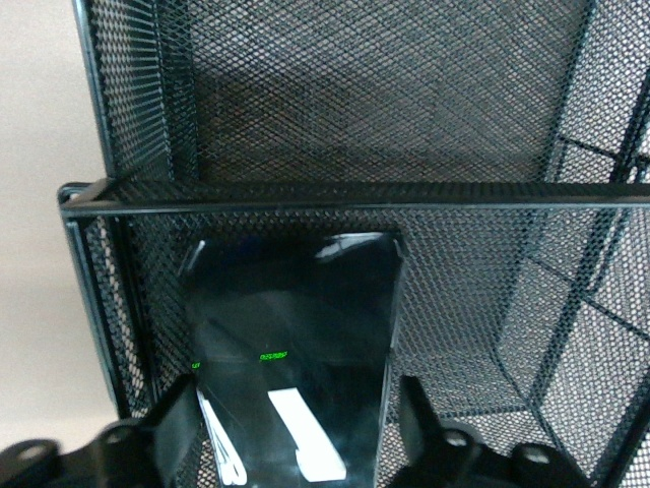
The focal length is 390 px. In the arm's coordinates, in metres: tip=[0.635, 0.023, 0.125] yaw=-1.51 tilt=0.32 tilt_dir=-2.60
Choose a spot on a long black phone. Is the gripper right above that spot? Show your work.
Long black phone: pixel (288, 355)
Going straight down, the gripper lands at: (301, 388)
Offset right in the image ~ -0.005 m
Offset up in the image ~ 0.020 m
Image right, in the arm's axes = (cos(yaw), sin(yaw)) = (cos(-1.51), sin(-1.51)) = (0.061, -0.998)
Image up, in the arm's axes = (-sin(yaw), cos(yaw)) = (0.998, 0.061)
Move = offset right * image right + offset up * image up = -0.005 * (0.061, -0.998) + 0.020 * (0.998, 0.061) = (0.020, 0.006) m
New position = tip + move = (0.635, 0.023) + (0.020, 0.006) = (0.655, 0.029) m
Distance to move = sqrt(0.020**2 + 0.006**2) = 0.021 m
Lined up (within 0.02 m)? 0.021 >= 0.02, so no
